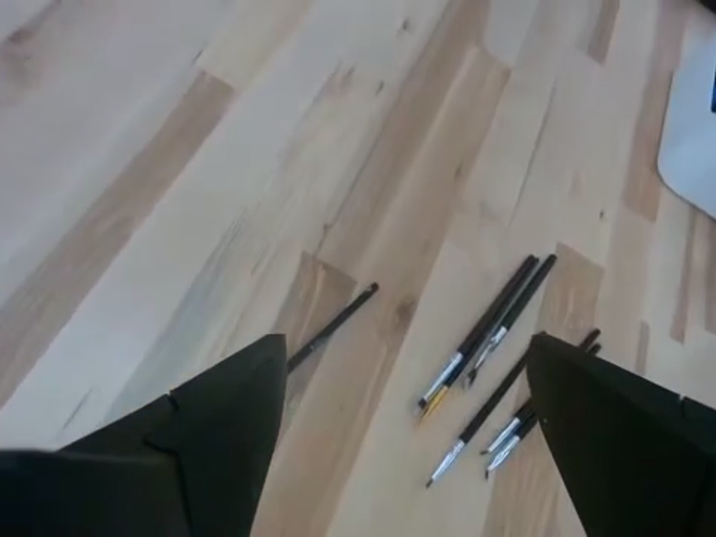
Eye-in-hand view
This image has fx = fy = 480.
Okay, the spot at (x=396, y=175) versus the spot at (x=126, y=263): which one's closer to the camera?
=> the spot at (x=126, y=263)
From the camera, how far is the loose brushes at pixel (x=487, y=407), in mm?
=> 311 millimeters
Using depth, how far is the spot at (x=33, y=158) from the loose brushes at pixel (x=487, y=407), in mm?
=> 313 millimeters
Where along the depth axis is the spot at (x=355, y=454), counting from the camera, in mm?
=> 279 millimeters
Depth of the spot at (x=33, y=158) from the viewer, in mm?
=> 283 millimeters
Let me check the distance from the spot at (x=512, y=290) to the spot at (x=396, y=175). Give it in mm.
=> 120 millimeters
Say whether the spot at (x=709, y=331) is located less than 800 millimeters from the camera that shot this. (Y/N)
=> Y
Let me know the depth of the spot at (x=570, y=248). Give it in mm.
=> 383 millimeters
